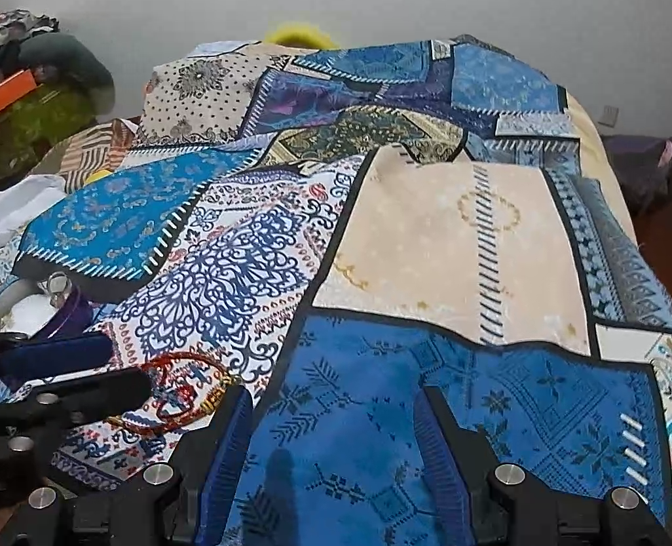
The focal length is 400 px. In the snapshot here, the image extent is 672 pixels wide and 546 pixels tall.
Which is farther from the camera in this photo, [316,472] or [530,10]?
[530,10]

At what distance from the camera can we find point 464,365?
0.194 meters

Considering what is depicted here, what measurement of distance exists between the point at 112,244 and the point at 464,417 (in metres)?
0.348

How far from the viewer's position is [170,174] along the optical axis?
45.7cm

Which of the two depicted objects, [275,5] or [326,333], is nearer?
[326,333]

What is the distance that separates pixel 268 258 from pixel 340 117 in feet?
1.078

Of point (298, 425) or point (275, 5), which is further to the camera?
point (275, 5)

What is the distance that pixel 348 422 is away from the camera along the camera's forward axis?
15.6cm

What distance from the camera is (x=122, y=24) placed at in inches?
51.51

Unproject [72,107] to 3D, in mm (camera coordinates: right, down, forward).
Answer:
(-1166, -762, 1420)

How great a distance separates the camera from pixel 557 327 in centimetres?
20.7

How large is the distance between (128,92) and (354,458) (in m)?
1.925

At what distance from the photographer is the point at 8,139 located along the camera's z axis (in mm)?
1198

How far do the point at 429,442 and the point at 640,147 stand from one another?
1.620 metres

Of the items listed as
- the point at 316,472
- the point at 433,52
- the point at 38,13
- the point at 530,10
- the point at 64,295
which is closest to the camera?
the point at 316,472

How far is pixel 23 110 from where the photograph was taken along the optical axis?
3.774ft

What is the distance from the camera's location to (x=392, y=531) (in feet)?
0.406

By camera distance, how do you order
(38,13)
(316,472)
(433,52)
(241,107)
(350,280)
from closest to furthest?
(316,472), (350,280), (241,107), (433,52), (38,13)

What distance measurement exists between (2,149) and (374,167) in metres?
1.770

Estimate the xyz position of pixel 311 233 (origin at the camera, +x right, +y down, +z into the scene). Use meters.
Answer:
(-0.016, -0.026, 0.271)

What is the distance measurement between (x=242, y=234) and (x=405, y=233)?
0.114 metres

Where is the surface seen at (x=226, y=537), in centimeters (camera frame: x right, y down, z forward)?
(-3.7, 8.8, 11.2)

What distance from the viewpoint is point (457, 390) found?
0.182 meters
